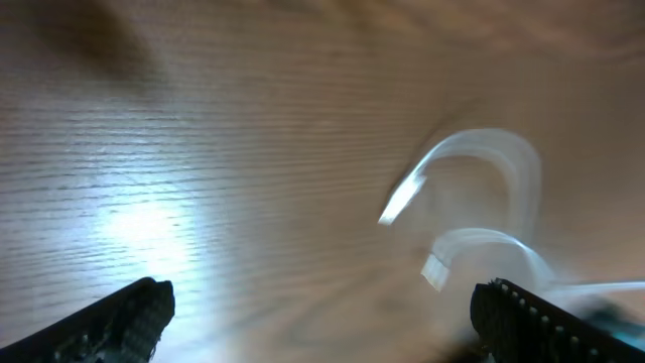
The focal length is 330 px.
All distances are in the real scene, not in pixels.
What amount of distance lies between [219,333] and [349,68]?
183 millimetres

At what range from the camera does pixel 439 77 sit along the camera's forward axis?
0.20 meters

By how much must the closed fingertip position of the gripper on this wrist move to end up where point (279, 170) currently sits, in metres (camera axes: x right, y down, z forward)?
(-0.024, -0.040, 0.084)

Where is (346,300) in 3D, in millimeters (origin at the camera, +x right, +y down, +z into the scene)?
(17, 95, 262)

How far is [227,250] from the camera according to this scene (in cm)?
18.6

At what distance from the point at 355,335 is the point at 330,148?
7.47 inches

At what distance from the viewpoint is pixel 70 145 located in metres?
0.13

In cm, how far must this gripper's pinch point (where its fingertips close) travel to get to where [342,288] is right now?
16.5

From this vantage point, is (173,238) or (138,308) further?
(173,238)

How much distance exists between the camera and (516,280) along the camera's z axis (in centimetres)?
42.2

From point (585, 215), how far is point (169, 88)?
1.699 ft

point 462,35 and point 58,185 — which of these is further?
point 462,35

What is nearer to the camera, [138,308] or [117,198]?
[138,308]

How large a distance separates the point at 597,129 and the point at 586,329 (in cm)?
37.0

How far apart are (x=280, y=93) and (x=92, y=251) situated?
0.377ft

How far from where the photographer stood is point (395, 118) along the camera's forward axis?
202 mm

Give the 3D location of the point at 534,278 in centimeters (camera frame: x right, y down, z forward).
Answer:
(29.2, 13.5, 45.2)

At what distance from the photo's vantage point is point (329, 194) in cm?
20.4

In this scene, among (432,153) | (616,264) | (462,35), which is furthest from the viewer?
(616,264)

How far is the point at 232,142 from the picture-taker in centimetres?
15.9

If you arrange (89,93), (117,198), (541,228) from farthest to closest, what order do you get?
(541,228), (117,198), (89,93)

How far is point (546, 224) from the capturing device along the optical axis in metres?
0.39

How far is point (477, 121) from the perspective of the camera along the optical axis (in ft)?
0.79

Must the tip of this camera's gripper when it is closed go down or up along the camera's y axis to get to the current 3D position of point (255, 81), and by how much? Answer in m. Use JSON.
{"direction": "up", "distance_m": 0.080}

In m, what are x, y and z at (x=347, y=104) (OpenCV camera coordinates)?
(0.012, -0.043, 0.181)

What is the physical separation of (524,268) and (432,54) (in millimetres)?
348

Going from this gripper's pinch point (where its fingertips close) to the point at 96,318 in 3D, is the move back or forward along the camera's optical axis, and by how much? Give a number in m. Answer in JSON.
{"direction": "back", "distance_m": 0.026}
